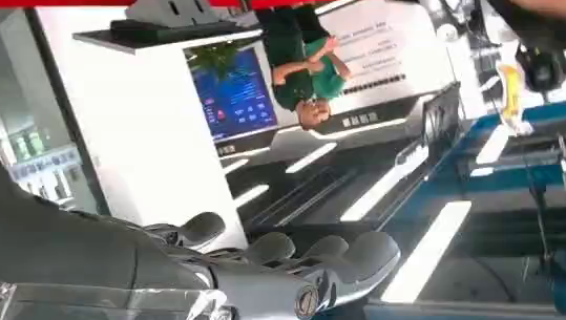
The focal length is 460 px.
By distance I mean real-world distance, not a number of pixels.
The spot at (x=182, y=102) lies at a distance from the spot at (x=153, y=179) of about 0.70 m.
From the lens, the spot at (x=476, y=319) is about 2.26 m away.
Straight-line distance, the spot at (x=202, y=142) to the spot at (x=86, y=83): 1.05 m.
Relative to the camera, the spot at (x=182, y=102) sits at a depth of 3.88 m.
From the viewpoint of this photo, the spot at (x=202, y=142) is 3.96 m away.
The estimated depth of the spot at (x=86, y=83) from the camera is 3.53 m.
